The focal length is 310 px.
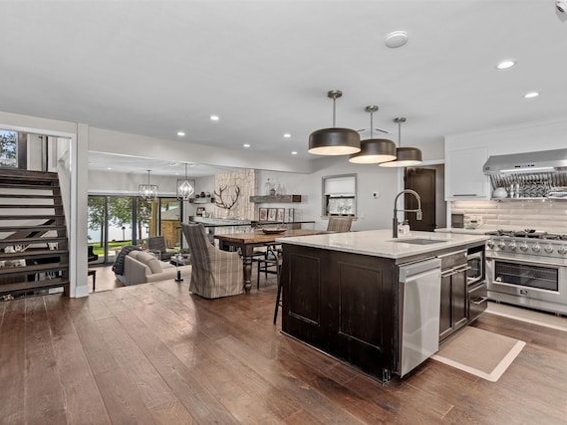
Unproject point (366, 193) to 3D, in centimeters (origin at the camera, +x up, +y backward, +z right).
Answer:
(41, -664, 178)

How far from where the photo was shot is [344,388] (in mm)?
2148

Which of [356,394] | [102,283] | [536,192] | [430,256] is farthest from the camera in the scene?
[102,283]

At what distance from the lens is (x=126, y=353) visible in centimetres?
262

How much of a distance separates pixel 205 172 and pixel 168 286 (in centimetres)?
601

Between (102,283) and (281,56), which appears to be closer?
(281,56)

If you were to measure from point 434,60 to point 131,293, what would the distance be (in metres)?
4.59

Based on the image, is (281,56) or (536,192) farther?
(536,192)

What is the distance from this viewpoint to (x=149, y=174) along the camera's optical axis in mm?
10400

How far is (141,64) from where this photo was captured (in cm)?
254

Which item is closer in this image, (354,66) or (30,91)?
(354,66)

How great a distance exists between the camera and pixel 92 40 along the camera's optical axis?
2.17 meters

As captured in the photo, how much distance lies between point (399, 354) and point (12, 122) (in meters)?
5.06

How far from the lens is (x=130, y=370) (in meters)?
2.35

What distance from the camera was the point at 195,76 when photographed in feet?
9.09

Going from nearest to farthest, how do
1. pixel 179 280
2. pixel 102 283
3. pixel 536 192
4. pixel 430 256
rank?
pixel 430 256 → pixel 536 192 → pixel 179 280 → pixel 102 283

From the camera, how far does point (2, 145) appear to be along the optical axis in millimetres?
6215

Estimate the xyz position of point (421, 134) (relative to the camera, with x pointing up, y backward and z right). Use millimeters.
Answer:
(1237, -4916, 2186)

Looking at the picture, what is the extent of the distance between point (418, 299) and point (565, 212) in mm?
3329

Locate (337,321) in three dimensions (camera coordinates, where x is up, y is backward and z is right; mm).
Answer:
(-902, -2541, 443)

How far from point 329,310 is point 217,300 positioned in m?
2.07

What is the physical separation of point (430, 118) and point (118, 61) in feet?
11.9

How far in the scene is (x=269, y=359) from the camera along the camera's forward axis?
2.54 m
